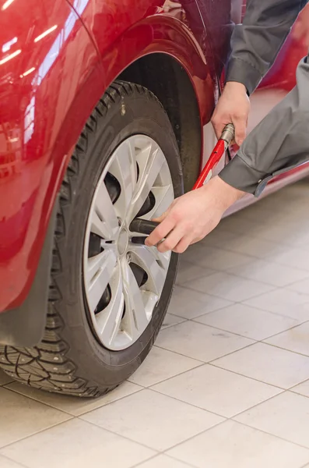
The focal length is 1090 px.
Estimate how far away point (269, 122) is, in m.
2.100
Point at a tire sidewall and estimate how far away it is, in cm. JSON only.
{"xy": [75, 235], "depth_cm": 200.7}
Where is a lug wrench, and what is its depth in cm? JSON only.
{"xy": [198, 184], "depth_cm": 222.0}
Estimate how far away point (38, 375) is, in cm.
213.1
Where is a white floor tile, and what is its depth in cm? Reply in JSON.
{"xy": [152, 420], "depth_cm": 216.8}
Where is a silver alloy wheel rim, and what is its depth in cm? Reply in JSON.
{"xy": [119, 246], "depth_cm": 220.8}
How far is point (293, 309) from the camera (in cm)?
277.1
